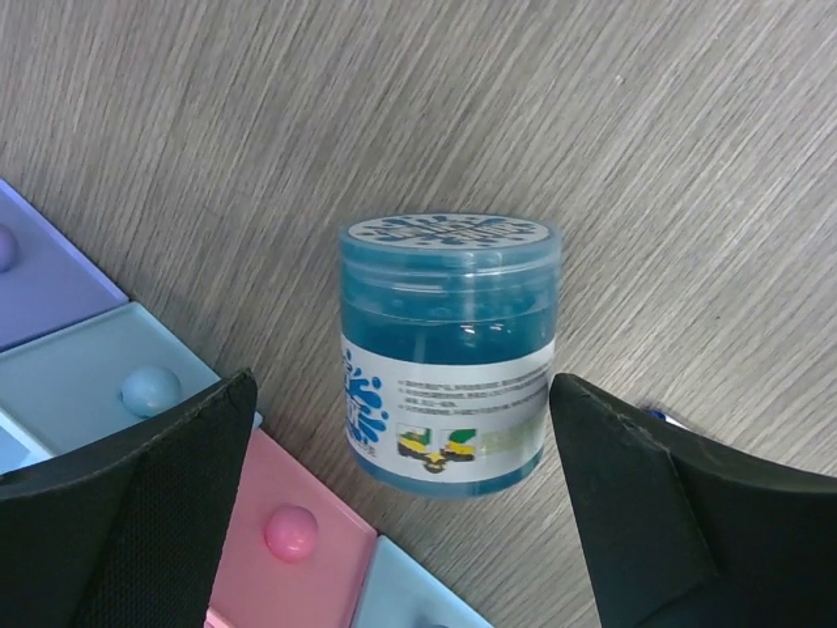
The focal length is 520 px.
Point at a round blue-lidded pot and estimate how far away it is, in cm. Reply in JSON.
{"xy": [447, 355], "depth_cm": 12.9}
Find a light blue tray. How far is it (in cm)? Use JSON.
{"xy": [92, 380], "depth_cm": 17.3}
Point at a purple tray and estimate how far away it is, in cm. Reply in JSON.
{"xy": [39, 275], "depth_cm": 18.9}
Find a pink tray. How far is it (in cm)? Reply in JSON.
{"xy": [302, 551], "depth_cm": 18.6}
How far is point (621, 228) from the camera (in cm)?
17.2
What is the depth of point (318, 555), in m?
0.197
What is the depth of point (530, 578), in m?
0.224
